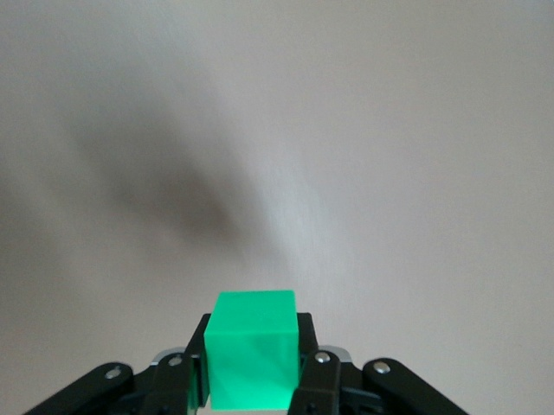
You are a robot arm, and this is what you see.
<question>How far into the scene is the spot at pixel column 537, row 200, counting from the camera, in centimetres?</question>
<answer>The spot at pixel column 537, row 200 sits about 29.2 centimetres away.</answer>
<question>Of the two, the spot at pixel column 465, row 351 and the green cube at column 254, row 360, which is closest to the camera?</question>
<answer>The green cube at column 254, row 360 is nearer the lens.</answer>
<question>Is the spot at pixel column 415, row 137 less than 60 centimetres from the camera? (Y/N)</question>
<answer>Y</answer>
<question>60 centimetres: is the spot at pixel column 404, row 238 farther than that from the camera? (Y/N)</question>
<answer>N</answer>
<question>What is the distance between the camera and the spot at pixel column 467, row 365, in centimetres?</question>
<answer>About 29.9 centimetres.</answer>
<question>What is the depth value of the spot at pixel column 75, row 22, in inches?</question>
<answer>It's roughly 9.5 inches from the lens.</answer>
